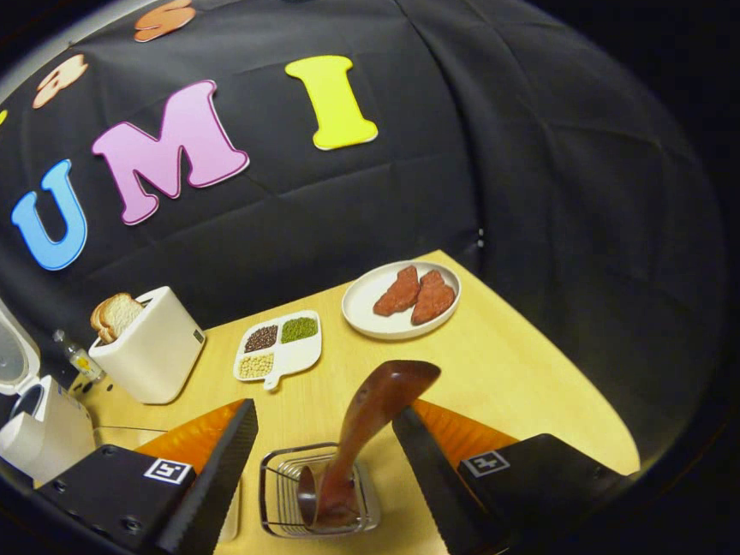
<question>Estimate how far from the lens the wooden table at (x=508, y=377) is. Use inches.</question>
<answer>~10.3 in.</answer>
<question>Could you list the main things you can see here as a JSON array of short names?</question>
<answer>["table", "toaster", "bread slices", "divided dish of beans", "plate of meat", "wire basket", "brown utensils", "colourful letters", "black cloth backdrop", "small bottle", "white appliance with open lid", "gripper fingers"]</answer>
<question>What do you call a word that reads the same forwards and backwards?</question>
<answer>A palindrome</answer>
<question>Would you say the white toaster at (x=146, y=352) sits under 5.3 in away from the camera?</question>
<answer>No.</answer>
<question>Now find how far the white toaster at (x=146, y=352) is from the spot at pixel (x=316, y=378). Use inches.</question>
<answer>~11.1 in.</answer>
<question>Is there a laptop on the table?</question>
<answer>No, there isn't.</answer>
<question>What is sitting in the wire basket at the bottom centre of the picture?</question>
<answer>It's a dark reddish-brown utensil that looks like a ladle or spoon.</answer>
